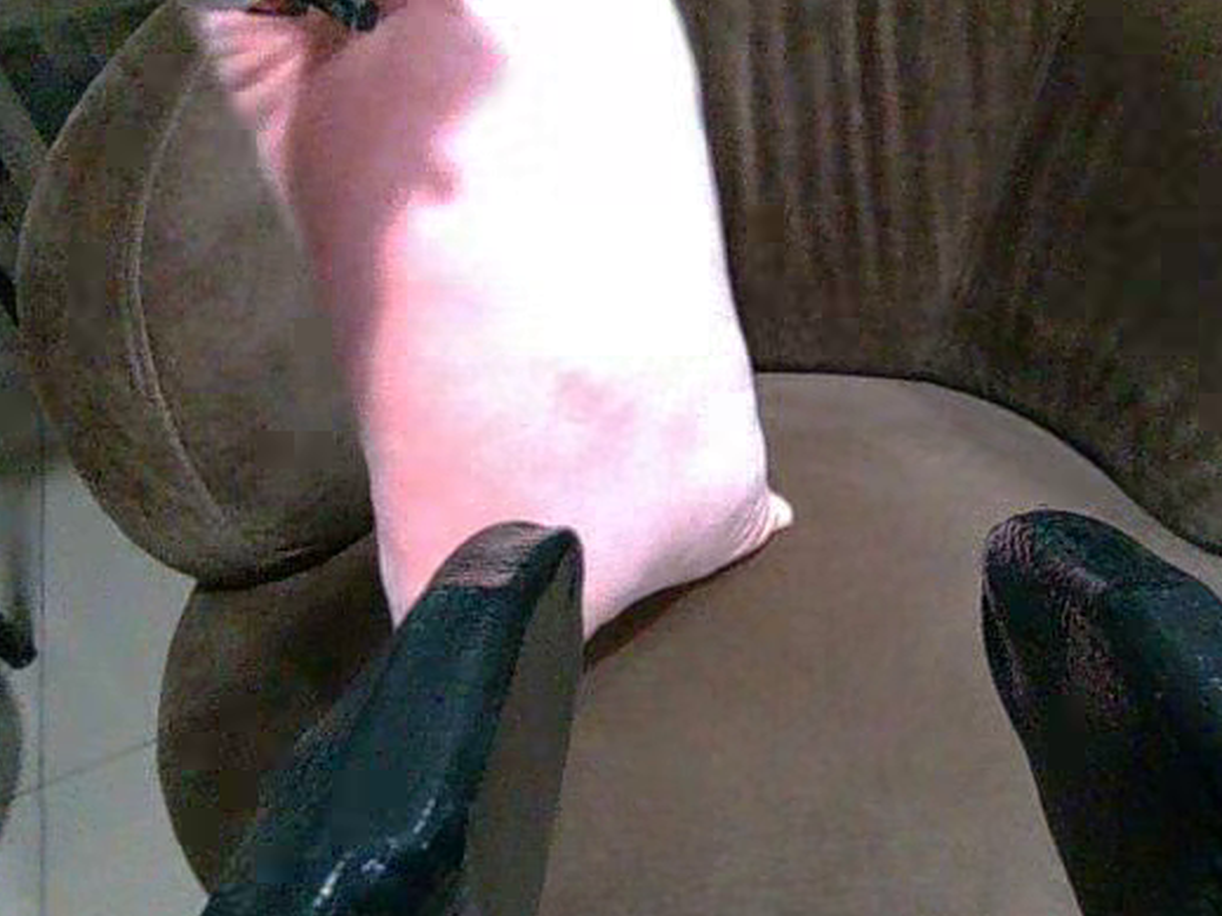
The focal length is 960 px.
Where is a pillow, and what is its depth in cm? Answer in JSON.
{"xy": [490, 173], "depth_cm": 46.6}
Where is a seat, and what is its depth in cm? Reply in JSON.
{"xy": [1093, 187], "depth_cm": 62.2}
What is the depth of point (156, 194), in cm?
53.5
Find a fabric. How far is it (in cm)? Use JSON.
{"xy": [799, 822], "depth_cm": 47.9}
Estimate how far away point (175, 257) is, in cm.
54.0
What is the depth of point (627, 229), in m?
0.503
